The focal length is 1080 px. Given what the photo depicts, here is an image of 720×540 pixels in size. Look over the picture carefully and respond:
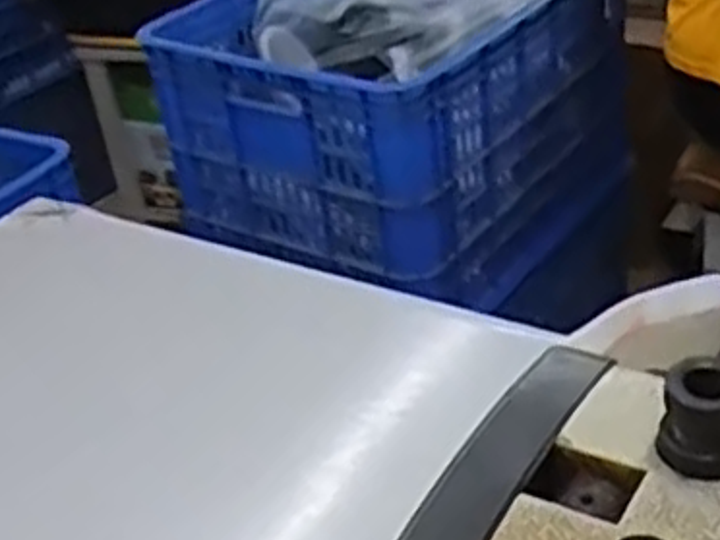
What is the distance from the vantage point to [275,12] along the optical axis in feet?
4.562

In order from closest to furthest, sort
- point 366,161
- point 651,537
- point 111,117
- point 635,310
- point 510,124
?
point 651,537
point 635,310
point 366,161
point 510,124
point 111,117

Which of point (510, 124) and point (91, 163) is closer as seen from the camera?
point (510, 124)

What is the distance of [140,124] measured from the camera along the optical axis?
2.077 meters

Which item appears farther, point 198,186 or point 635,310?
point 198,186

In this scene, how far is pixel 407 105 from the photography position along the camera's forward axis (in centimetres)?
117.8

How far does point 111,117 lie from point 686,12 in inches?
46.65

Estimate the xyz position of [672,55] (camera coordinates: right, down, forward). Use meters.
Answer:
(0.382, -0.263, 1.289)

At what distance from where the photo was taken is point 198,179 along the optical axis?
4.795ft

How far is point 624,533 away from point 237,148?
46.58 inches

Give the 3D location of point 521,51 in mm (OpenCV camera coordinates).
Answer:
(208, -282, 1372)

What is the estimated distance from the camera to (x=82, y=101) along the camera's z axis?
7.278 feet

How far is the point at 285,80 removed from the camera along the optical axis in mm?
1218

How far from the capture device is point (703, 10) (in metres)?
1.234

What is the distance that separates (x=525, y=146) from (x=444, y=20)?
7.81 inches

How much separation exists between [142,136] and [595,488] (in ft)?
6.466

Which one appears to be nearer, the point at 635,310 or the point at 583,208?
the point at 635,310

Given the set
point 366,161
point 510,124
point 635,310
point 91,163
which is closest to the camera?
point 635,310

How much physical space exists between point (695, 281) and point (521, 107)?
0.905m

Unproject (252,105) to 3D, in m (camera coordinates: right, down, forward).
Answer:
(-0.124, -0.191, 1.262)

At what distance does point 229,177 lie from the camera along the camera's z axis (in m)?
1.406

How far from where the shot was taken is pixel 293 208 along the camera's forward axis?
1.337 m

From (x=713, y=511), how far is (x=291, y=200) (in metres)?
1.163
